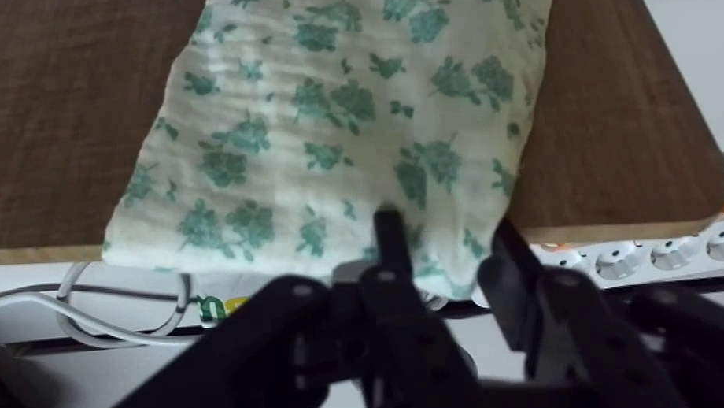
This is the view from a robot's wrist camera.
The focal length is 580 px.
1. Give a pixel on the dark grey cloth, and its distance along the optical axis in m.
Dark grey cloth not visible.
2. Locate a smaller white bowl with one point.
Can't see any smaller white bowl.
